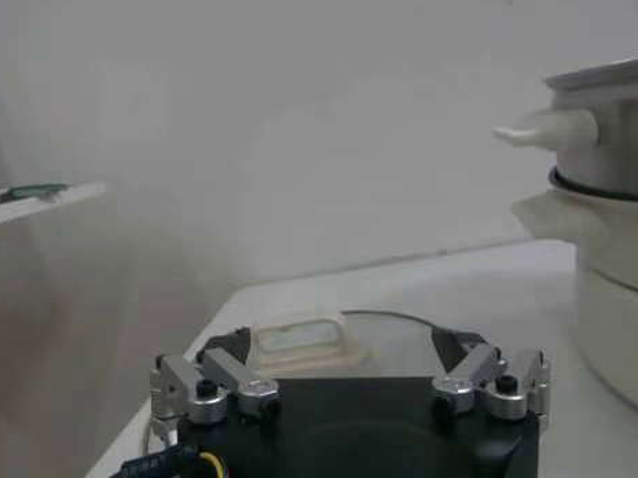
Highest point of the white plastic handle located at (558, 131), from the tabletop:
0.195 m.
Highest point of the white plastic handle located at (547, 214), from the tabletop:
0.138 m.
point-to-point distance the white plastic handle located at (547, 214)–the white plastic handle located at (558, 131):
0.058 m.
